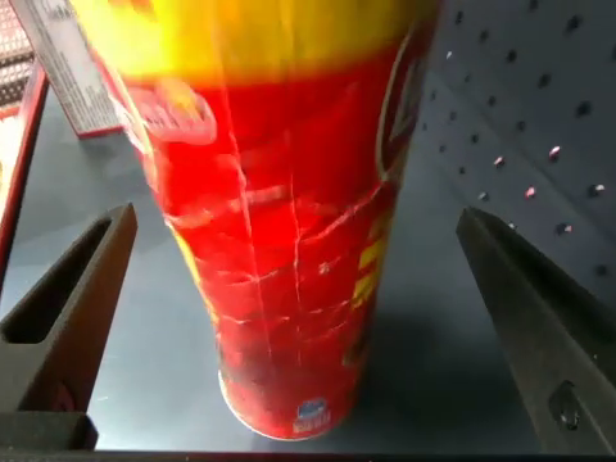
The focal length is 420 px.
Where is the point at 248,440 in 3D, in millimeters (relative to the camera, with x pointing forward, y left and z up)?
(198, 29, -100)

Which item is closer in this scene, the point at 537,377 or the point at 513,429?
the point at 537,377

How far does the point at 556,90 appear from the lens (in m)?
0.215

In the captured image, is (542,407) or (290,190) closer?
(290,190)

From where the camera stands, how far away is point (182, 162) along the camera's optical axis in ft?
0.211

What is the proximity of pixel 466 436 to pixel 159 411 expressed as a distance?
0.145 m

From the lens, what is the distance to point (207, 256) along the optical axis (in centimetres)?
8.3

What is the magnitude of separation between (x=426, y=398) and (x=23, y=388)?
7.27 inches

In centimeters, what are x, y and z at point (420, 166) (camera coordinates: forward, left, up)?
(32.3, -8.2, 4.8)

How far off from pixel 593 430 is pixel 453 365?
14.8 cm

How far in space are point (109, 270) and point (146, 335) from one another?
146 millimetres

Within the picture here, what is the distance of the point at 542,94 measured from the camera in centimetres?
22.4

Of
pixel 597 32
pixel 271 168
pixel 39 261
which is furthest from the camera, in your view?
pixel 39 261

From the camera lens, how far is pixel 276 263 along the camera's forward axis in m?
0.083

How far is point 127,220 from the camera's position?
0.360 feet

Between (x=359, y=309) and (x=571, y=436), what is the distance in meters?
0.048

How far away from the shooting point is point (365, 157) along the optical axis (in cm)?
6.9

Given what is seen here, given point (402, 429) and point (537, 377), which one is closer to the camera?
point (537, 377)

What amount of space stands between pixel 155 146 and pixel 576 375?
0.274 ft

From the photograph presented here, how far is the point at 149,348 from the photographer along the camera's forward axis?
22.3 centimetres

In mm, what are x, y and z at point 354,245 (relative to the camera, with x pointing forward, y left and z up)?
(86, -9, -3)

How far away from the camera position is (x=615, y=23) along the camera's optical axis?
0.598ft

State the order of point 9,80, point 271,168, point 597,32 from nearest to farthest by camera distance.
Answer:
point 271,168 < point 597,32 < point 9,80
